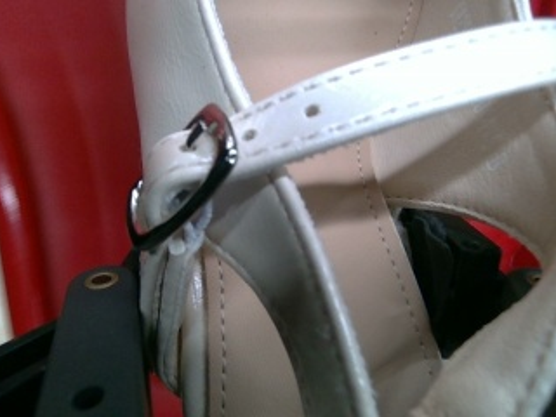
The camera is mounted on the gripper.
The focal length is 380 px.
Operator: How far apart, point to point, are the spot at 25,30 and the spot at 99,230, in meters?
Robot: 0.063 m.
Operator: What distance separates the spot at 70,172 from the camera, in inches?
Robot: 4.6 in.
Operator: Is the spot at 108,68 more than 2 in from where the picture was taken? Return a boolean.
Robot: True
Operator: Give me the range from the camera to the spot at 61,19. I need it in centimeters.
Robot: 10.8 cm.
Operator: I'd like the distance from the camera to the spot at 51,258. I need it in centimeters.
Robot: 11.7 cm.
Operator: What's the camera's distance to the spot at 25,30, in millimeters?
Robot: 103 mm.
